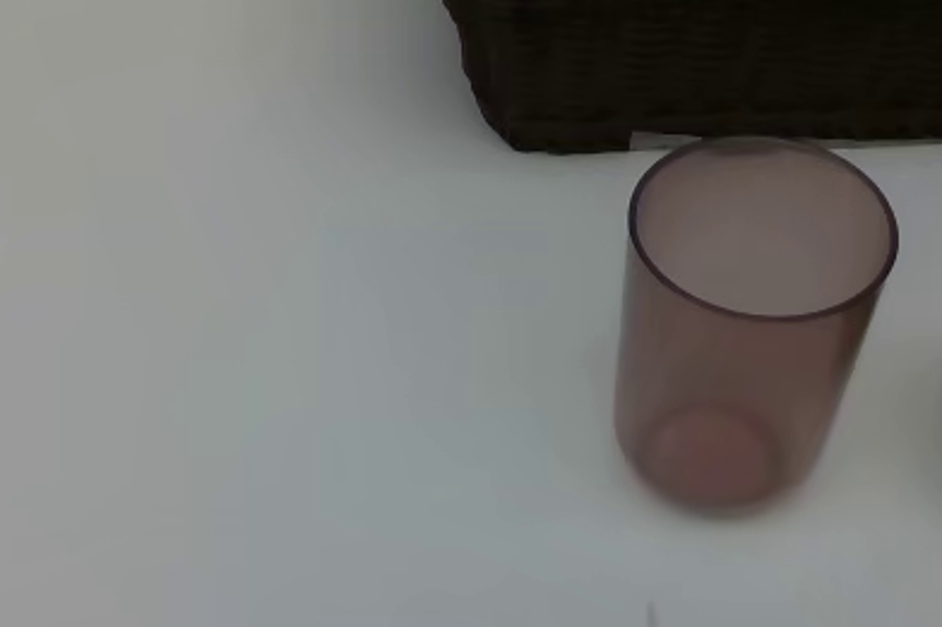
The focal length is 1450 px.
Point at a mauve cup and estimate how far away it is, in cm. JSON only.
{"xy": [753, 330], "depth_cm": 35.8}
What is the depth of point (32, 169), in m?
0.53
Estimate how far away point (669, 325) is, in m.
0.37
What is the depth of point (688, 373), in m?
0.38
